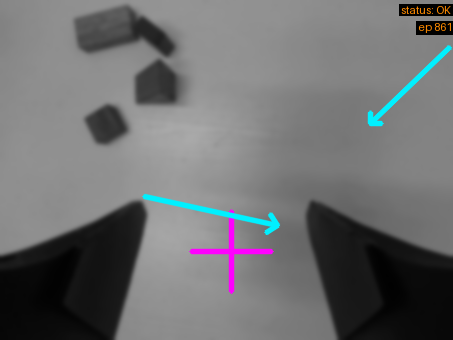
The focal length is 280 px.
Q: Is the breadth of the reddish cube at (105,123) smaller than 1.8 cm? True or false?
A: false
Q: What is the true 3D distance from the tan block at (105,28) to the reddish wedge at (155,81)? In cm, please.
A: About 8 cm apart.
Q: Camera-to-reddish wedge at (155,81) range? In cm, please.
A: Looks like 25 cm.
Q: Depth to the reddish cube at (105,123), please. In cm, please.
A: Roughly 27 cm from the viewpoint.
